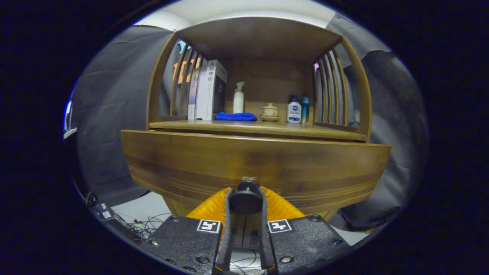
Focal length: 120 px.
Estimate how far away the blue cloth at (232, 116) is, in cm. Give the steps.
True size ≈ 14.2 cm
Opposite edges: (216, 116), (256, 117)
Size in the image = √((256 − 216)² + (117 − 116)²) = 40 px
Distance from the camera = focal length × true size ÷ size in the image = 120 × 14.2 ÷ 40 = 42.6 cm
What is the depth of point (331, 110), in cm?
35.8
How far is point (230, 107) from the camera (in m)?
0.559
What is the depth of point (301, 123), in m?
0.523
